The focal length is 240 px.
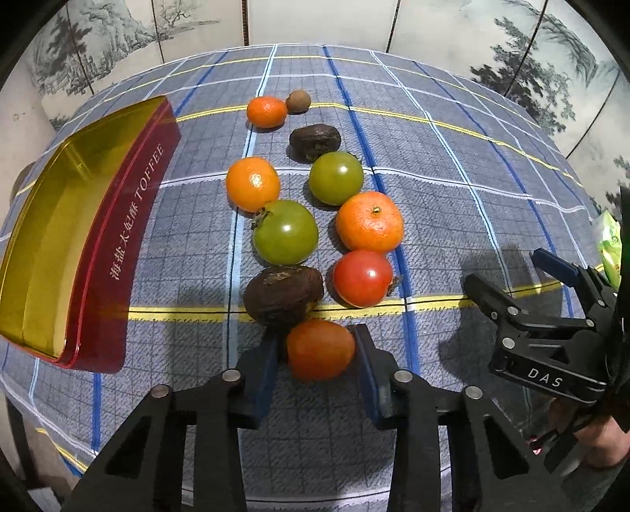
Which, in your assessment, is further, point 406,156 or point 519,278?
point 406,156

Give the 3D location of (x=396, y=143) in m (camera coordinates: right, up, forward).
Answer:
(0.079, 0.120, 0.205)

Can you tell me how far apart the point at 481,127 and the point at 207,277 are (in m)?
0.40

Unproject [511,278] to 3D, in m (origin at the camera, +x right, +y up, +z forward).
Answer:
(0.163, -0.010, 0.153)

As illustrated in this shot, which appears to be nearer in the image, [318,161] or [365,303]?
[365,303]

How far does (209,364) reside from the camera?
117 mm

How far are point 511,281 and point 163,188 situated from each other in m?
0.30

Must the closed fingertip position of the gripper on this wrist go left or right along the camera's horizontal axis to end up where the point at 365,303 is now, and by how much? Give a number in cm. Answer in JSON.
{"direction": "right", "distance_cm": 2.6}

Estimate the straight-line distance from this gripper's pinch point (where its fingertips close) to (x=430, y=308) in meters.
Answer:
0.07

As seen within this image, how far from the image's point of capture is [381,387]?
74 mm

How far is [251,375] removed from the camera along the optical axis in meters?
0.08

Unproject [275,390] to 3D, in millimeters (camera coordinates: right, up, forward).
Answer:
(-21, -65, 114)

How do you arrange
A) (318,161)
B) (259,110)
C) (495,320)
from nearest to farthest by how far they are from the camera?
(495,320), (318,161), (259,110)

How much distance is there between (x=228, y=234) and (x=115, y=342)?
0.10m

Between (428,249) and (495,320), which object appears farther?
(428,249)

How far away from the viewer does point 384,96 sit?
25.3 cm

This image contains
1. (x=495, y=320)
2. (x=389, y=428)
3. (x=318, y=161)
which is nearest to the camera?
(x=389, y=428)

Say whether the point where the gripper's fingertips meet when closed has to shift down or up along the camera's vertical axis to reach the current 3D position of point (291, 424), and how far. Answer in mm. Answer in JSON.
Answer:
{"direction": "down", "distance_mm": 47}

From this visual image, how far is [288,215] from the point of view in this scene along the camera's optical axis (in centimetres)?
12.0

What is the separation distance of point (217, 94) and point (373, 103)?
0.20m

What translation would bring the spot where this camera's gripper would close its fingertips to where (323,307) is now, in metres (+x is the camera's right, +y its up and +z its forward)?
(0.005, 0.012, 0.004)

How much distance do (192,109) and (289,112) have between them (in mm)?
125

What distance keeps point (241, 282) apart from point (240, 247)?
24mm

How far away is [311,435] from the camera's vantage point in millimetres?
104

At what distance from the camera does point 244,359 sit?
89mm

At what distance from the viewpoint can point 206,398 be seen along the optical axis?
2.50 inches

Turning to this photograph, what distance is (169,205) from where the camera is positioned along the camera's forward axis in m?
0.16
